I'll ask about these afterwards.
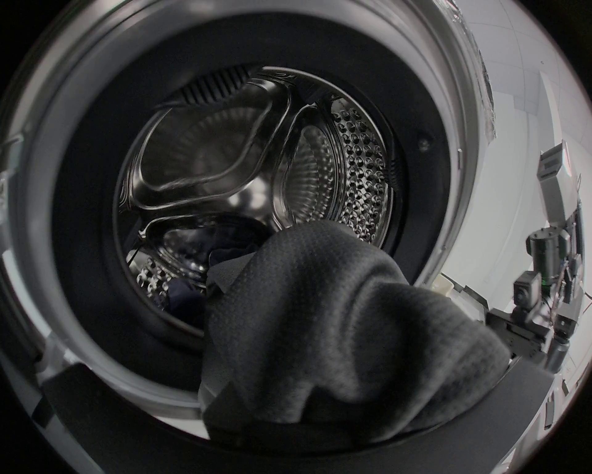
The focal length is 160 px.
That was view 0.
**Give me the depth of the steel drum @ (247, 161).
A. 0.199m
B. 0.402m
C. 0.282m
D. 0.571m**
C

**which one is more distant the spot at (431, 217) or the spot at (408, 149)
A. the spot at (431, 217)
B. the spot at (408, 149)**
A

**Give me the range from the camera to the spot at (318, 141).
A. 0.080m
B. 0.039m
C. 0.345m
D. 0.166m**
C

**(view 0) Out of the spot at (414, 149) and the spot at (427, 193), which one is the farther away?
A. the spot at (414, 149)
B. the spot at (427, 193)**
B

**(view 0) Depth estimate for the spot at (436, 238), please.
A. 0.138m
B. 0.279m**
A

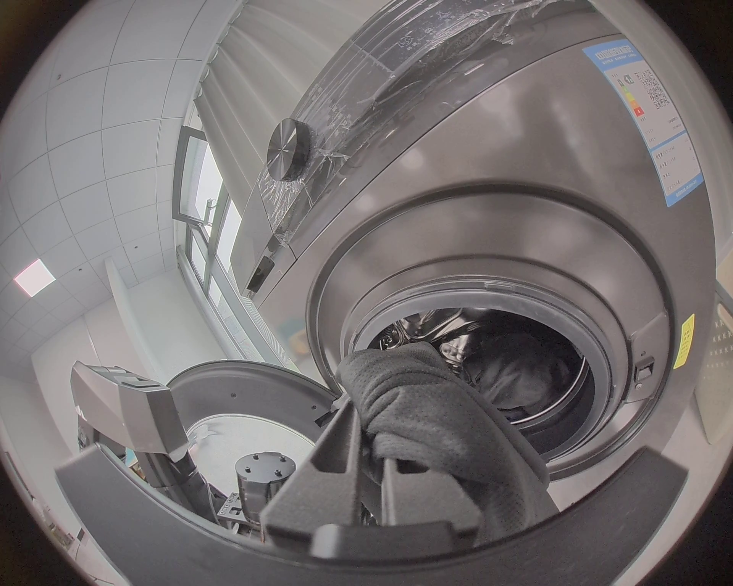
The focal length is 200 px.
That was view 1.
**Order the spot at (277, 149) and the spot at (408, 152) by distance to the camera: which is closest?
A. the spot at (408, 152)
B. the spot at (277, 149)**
A

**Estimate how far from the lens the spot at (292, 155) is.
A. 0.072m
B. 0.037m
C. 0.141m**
C

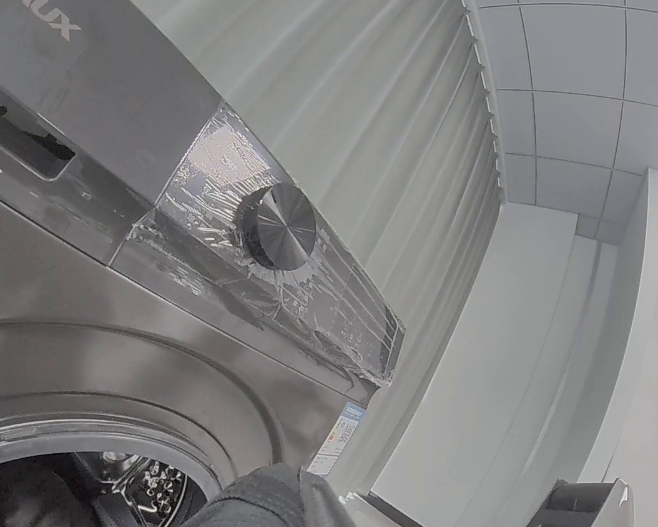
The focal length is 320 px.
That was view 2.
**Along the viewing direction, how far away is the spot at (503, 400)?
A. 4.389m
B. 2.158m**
B

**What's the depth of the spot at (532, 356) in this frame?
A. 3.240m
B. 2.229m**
B

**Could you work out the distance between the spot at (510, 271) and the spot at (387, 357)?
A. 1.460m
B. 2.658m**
B

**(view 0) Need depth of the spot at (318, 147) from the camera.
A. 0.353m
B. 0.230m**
A

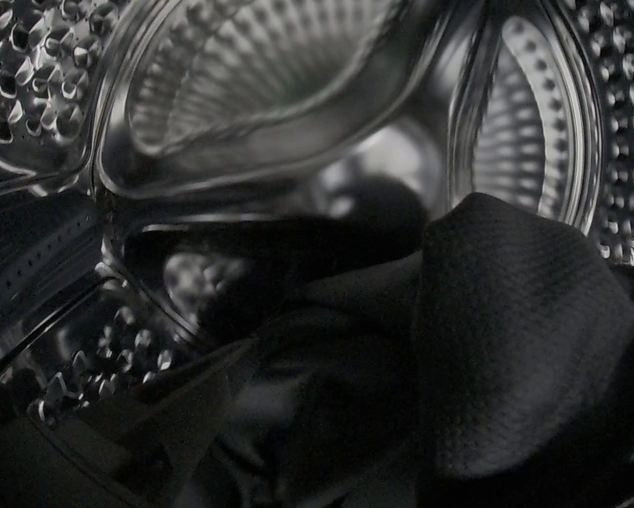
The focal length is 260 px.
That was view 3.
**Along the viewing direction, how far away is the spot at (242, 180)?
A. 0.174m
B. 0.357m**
A

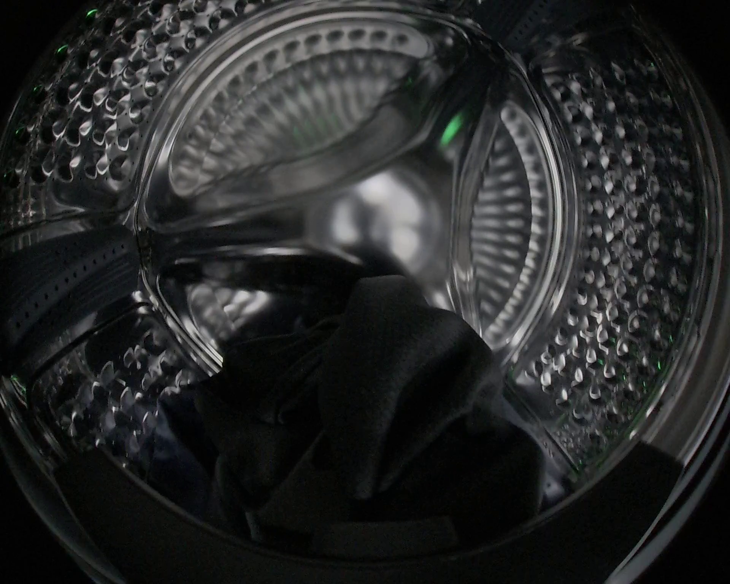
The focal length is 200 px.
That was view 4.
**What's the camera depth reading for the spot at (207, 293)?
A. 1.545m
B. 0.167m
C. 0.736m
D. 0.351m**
B

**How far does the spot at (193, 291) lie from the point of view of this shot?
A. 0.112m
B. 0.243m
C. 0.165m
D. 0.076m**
C

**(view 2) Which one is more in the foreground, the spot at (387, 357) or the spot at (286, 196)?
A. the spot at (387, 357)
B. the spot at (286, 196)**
B

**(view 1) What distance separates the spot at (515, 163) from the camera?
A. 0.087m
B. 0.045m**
A

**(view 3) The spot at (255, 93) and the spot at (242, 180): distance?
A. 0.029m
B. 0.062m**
B

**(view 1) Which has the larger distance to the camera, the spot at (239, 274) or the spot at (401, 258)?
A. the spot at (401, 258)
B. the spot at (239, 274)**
B

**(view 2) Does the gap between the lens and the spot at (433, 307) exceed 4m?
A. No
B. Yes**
A

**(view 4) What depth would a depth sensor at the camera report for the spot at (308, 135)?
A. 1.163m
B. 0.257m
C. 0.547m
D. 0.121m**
D

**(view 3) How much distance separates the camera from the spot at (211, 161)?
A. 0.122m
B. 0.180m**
B

